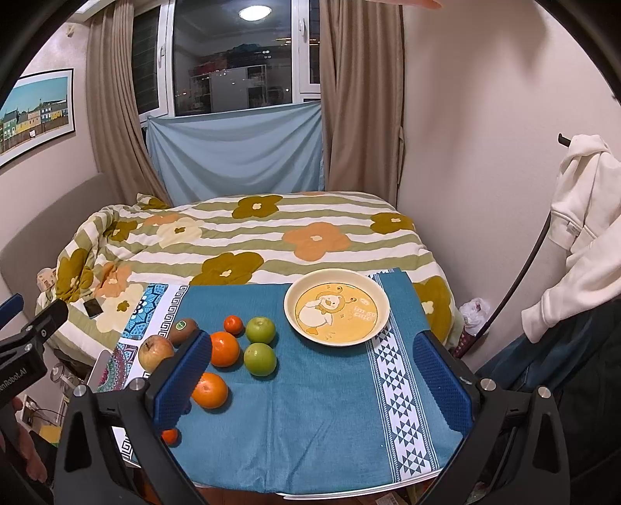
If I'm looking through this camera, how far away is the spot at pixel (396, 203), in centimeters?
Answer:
154.3 centimeters
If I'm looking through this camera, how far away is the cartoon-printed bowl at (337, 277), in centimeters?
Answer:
52.3 centimeters
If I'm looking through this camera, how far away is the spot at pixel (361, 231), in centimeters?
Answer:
107.4 centimeters
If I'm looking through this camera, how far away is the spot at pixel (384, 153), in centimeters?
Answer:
141.3 centimeters
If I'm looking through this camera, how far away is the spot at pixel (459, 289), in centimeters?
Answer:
94.4 centimeters
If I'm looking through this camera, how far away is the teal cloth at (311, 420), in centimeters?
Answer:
29.7 centimeters
